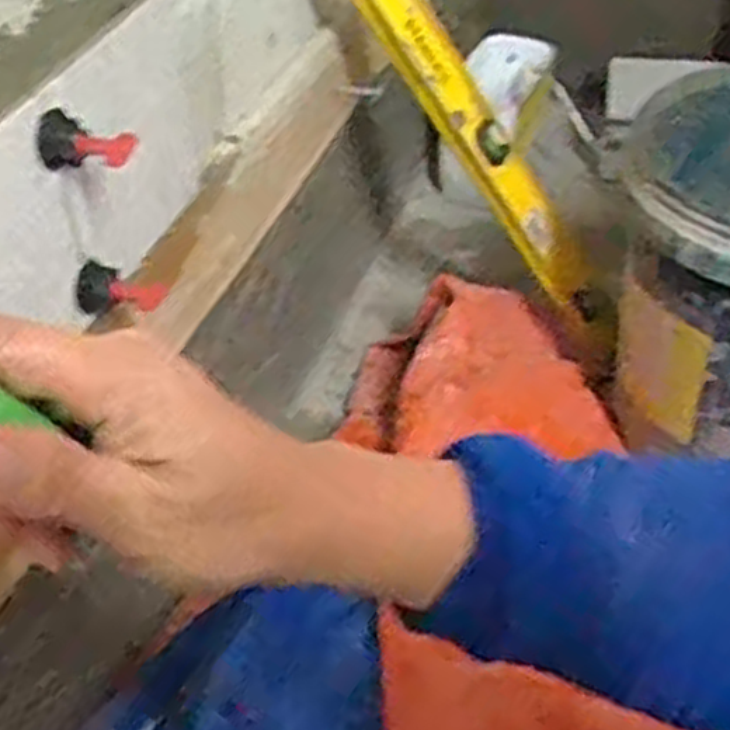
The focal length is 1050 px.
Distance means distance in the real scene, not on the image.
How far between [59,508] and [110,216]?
367 mm

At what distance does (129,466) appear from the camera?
29.4 centimetres

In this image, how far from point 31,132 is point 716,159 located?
0.749 meters

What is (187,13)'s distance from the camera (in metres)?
0.698

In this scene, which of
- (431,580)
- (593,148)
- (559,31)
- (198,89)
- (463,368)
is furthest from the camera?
(559,31)

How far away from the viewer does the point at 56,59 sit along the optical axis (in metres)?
0.558

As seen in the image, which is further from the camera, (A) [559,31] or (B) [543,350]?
(A) [559,31]

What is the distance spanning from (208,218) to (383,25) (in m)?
0.258

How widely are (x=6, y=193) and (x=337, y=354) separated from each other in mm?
662

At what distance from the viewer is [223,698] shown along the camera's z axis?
82.6 centimetres

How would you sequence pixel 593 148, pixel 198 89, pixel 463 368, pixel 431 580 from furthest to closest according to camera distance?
pixel 593 148 → pixel 463 368 → pixel 198 89 → pixel 431 580

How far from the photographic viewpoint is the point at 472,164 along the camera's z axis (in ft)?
3.298

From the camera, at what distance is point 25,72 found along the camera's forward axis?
0.541 metres

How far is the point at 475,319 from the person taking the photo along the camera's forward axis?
107.5 centimetres

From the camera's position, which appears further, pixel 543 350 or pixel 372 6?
pixel 543 350

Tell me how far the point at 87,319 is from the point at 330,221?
53.5 cm

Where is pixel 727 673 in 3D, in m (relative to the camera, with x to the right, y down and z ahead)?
(0.128, 0.110, 0.386)

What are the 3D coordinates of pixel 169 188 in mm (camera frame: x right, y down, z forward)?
(-130, -117, 683)

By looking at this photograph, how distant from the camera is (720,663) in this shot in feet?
1.268

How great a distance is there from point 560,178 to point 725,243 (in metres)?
0.674

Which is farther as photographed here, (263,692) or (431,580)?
(263,692)

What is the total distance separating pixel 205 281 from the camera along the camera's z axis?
790mm

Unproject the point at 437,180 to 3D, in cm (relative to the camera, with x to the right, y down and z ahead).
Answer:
(9.6, -25.0, 142.0)
